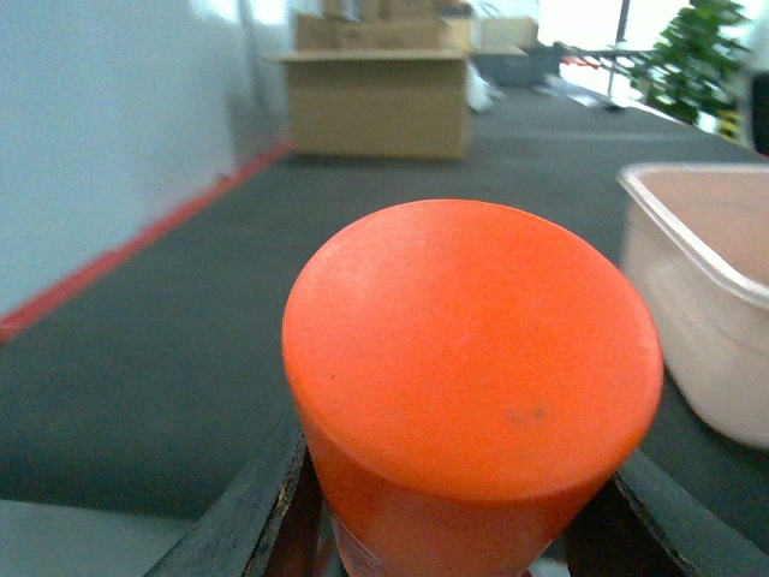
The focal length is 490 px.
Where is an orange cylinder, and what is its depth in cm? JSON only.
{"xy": [474, 360], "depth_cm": 5.9}
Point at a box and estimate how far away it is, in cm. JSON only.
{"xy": [695, 259], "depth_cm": 36.0}
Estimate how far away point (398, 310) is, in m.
0.062
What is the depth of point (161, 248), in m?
0.761
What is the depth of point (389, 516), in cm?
6.3
